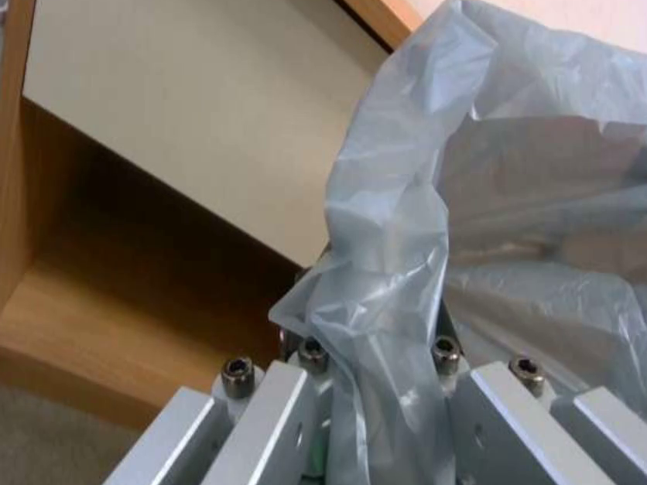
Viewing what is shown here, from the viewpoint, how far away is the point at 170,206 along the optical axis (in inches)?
23.09

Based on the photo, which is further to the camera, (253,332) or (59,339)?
(253,332)

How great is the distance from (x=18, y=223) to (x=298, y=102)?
0.264m

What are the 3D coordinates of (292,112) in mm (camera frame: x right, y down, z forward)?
(-21, -67, 261)

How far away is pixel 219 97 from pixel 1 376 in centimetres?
33.8

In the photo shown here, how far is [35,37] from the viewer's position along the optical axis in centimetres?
22.8

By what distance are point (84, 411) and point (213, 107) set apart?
32.6 cm

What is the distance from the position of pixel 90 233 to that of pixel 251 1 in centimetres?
36.4

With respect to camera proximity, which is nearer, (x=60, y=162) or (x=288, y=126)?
(x=288, y=126)

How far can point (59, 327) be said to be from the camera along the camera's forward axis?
0.386m

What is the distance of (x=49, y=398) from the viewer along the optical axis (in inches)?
15.74

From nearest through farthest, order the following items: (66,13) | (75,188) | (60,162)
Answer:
(66,13) < (60,162) < (75,188)

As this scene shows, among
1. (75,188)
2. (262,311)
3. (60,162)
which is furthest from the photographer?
(262,311)

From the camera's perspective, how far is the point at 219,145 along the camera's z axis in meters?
0.270

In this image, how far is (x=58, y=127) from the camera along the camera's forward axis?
331 millimetres

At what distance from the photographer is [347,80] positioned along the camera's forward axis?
0.251m

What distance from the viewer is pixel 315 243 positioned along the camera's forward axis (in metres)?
0.318

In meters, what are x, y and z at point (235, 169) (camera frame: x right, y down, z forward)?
(-0.065, -0.041, 0.280)

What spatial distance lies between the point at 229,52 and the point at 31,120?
15.9cm

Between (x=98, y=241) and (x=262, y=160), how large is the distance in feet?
1.018

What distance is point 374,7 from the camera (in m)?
0.219

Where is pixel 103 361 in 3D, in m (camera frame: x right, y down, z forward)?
(-0.234, 0.095, 0.395)
